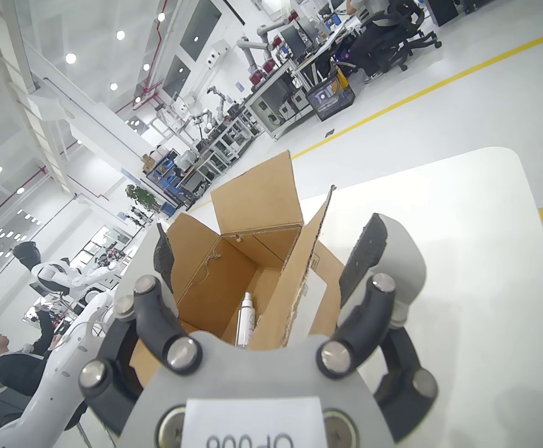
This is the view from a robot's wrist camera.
[request] Depth comparison between point <117, 208> and point <349, 68>: which is farther?
[reply] The farther one is point <117, 208>.
[request] Depth comparison between point <355, 267> and the box near <255, 221>: which is farther?
[reply] The farther one is the box near <255, 221>.
[request] Depth comparison between point <132, 169> and point <473, 115>: which is farther?
[reply] The farther one is point <132, 169>.
[request] Depth comparison between point <482, 231> and point <454, 381>: which is farther?
[reply] The farther one is point <482, 231>.
